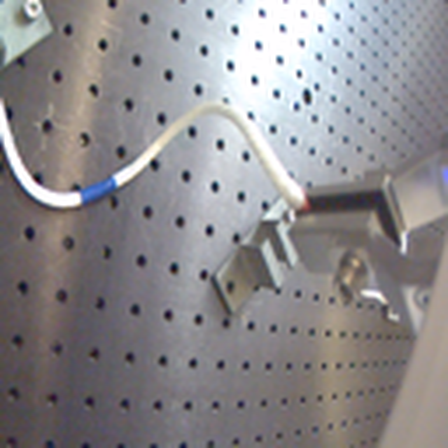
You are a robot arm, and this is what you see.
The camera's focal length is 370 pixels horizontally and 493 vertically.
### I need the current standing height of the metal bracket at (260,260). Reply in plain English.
Its top is 3 cm up.

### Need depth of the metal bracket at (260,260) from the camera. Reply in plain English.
Looks like 27 cm.

